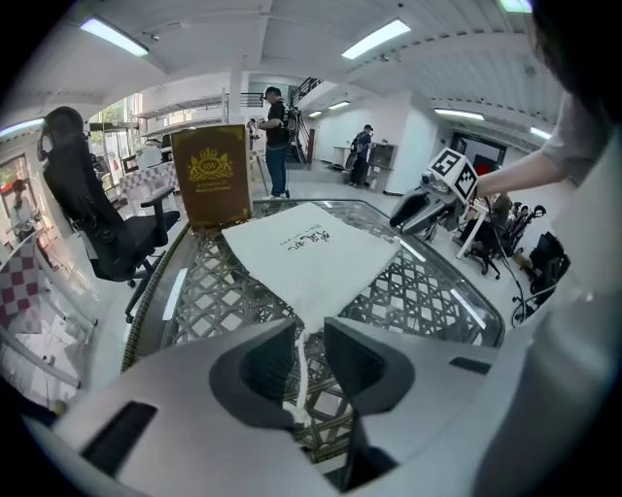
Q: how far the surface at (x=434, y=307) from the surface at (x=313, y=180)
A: 4.46 m
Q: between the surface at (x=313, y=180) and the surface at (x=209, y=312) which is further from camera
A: the surface at (x=313, y=180)
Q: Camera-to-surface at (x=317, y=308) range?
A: 0.18 m
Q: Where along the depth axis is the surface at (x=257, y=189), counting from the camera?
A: 2.83 m
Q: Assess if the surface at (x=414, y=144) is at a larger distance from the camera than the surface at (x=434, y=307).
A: yes
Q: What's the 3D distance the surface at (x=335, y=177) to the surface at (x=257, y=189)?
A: 2.61 m
